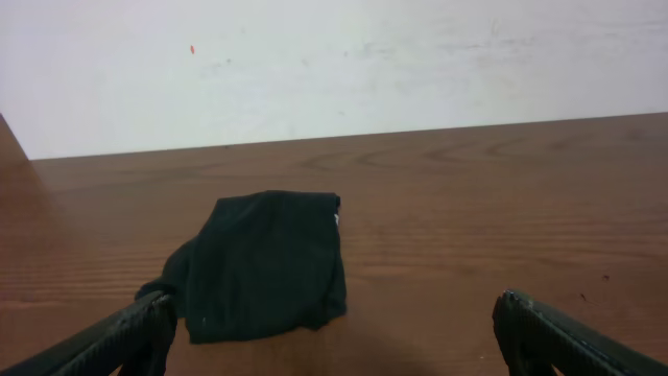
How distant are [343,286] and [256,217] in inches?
4.75

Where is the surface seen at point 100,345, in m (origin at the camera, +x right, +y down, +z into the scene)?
(-0.046, 0.030, 0.065)

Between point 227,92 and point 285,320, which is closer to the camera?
point 285,320

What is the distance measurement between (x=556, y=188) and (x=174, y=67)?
59.1 centimetres

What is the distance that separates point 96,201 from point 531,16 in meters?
0.713

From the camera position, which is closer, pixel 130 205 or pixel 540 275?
pixel 540 275

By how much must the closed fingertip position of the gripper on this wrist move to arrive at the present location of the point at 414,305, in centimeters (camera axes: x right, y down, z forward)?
(6.8, 6.7, 19.7)

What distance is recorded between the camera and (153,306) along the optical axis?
8.3cm

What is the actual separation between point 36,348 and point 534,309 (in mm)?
372

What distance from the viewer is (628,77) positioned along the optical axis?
0.583m

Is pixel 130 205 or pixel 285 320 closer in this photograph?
pixel 285 320

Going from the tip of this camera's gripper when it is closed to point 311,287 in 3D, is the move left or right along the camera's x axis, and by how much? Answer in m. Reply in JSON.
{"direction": "left", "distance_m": 0.022}

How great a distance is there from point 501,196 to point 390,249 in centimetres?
17.2

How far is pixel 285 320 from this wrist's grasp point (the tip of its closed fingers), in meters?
0.203

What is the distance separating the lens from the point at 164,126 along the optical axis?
597 mm

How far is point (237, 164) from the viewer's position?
1.790ft

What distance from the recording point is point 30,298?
1.073 ft

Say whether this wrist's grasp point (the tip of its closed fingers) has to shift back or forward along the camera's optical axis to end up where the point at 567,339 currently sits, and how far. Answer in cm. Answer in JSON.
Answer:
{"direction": "back", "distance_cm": 2.7}

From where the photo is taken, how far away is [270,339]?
273mm

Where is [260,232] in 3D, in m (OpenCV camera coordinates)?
(-0.079, 0.045, 0.351)

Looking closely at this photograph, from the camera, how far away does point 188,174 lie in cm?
52.8

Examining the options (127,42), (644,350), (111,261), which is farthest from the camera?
(127,42)

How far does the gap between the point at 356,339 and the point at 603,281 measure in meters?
0.229

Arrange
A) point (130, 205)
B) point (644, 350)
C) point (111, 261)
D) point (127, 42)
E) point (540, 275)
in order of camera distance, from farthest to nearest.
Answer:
point (127, 42), point (130, 205), point (111, 261), point (540, 275), point (644, 350)

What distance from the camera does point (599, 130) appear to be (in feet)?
1.852

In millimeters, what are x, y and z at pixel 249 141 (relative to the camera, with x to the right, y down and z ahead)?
(-159, -86, 617)

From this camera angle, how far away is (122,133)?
601mm
